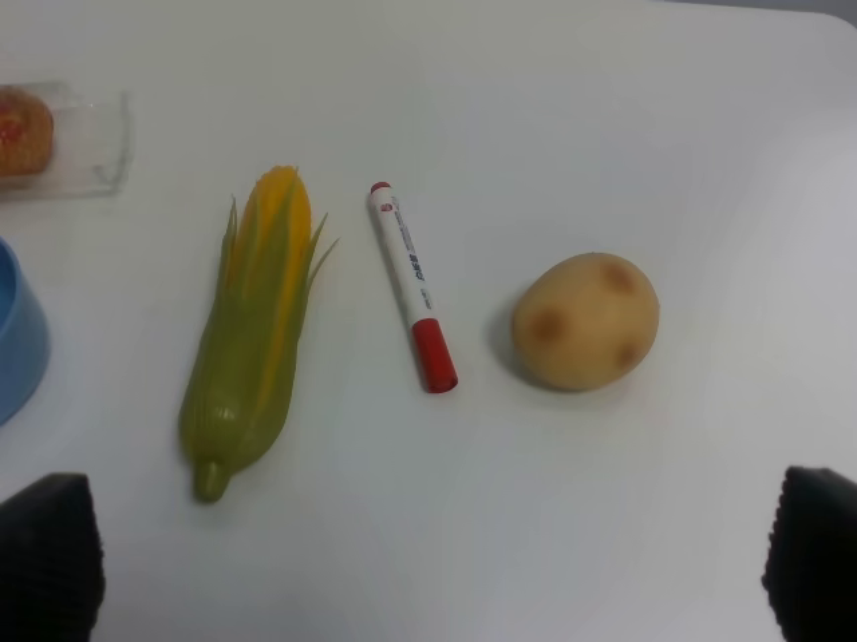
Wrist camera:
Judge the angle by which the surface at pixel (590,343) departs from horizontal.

approximately 52°

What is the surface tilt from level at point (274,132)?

approximately 0°

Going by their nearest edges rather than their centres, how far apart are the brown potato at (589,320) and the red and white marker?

approximately 0.03m

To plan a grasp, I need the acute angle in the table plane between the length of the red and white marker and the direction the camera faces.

approximately 15°

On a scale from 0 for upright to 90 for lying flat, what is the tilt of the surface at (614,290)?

approximately 80°

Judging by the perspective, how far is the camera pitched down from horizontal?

approximately 55°

